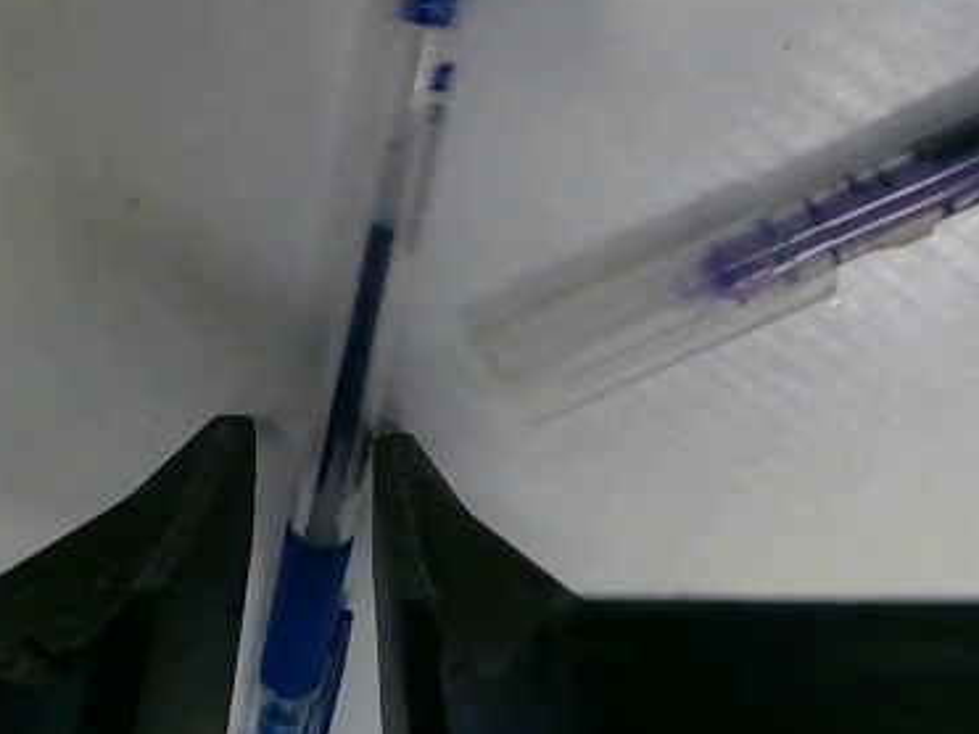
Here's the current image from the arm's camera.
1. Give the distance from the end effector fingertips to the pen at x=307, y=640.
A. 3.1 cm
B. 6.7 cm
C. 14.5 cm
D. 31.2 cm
A
